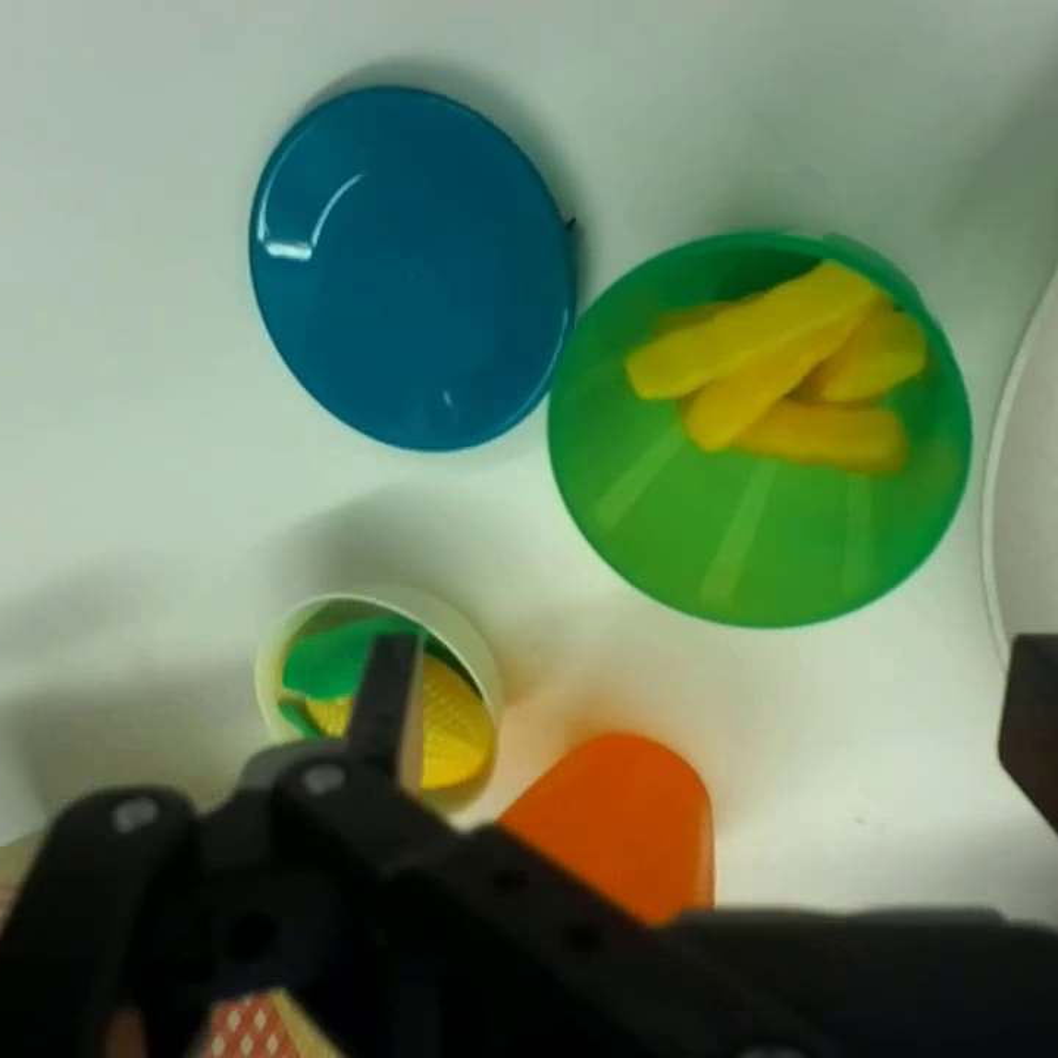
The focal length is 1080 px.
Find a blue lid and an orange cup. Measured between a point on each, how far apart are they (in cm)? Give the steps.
Blue lid: at (412, 266), depth ≈ 28.3 cm
Orange cup: at (634, 822), depth ≈ 28.1 cm
Gap across the image ≈ 15.6 cm
Depth gap = 28.3 - 28.1 = 0.2 cm
Total distance = sqrt(gap across the image^2 + depth gap^2) = sqrt(15.6^2 + 0.2^2) = 15.6 cm
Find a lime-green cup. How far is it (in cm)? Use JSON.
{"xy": [758, 531], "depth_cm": 22.8}
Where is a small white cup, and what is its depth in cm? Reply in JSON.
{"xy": [274, 663], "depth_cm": 32.2}
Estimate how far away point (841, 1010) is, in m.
0.085
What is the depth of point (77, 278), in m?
0.333
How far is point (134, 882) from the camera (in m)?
0.098
